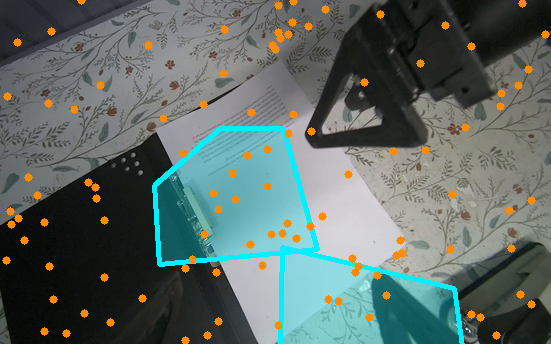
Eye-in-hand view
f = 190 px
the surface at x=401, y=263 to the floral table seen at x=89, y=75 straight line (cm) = 55
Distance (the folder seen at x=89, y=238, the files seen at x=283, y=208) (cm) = 27
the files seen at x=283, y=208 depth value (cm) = 26
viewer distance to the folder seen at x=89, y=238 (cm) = 27
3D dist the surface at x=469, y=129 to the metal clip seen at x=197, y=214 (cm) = 40
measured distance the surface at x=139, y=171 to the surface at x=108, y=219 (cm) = 7
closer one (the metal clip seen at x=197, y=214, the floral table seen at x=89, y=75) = metal clip
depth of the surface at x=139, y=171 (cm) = 29
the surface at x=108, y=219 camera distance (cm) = 27
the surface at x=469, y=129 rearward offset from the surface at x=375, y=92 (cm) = 17
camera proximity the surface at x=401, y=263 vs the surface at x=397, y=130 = surface at x=397, y=130
